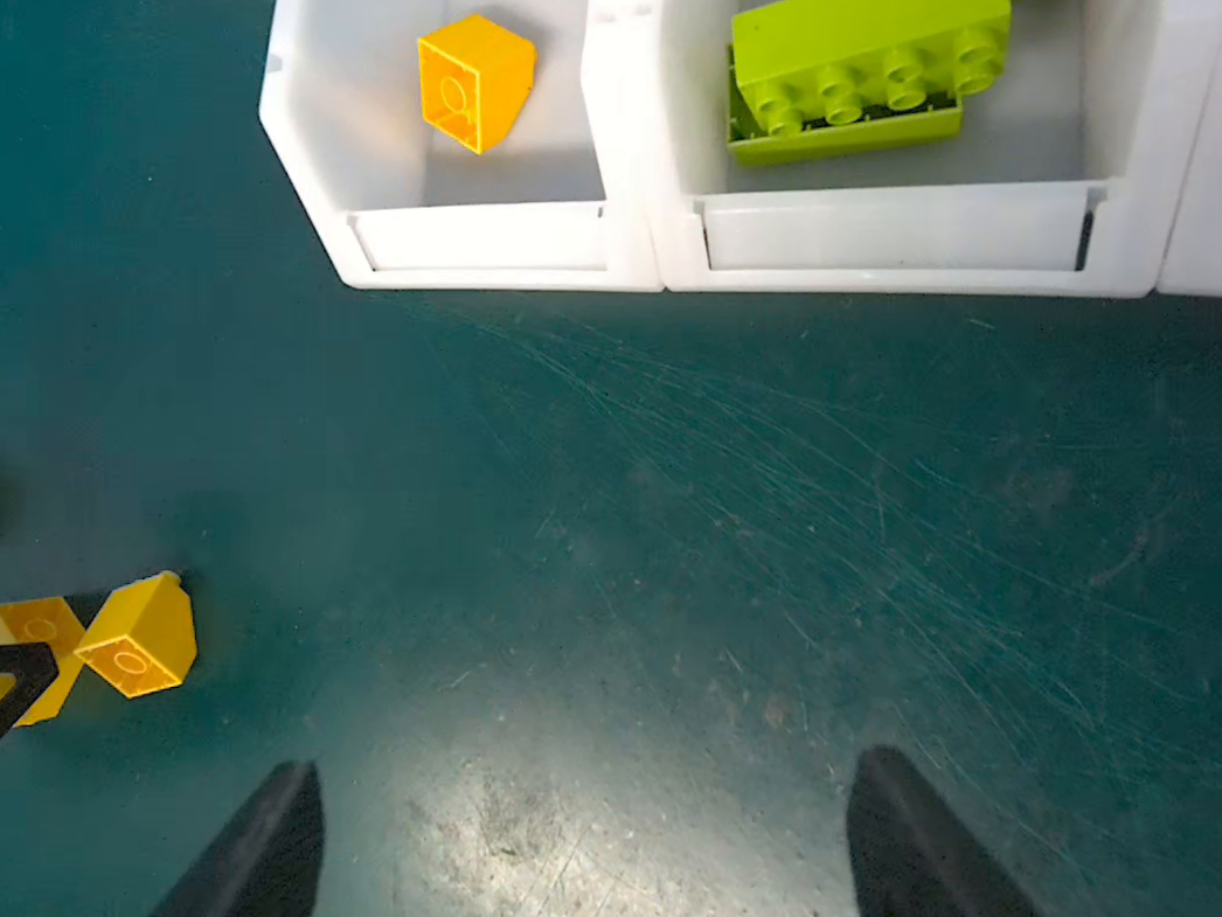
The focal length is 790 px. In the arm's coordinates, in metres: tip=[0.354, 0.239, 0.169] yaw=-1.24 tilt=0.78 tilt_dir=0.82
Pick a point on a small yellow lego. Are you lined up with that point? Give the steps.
Small yellow lego: pixel (141, 647)
Where the gripper would land, going straight down: (783, 671)
Offset right in the image: about -0.242 m
Offset up in the image: about -0.005 m (measured in the arm's xy plane; from this camera angle, the point appears above the landing spot)
Image right, in the arm's axes = (cos(yaw), sin(yaw)) = (cos(-1.24), sin(-1.24)) = (0.325, -0.946)
Image up, in the arm's axes = (-sin(yaw), cos(yaw)) = (0.946, 0.325)
Move = offset right * image right + offset up * image up = -0.242 * (0.325, -0.946) + (-0.005) * (0.946, 0.325) = (-0.083, 0.227) m
New position = tip + move = (0.354, 0.239) + (-0.083, 0.227) = (0.271, 0.466) m
Distance to move = sqrt((-0.083)^2 + 0.227^2) = 0.242 m
Lined up (within 0.02 m)? 0.242 >= 0.02, so no
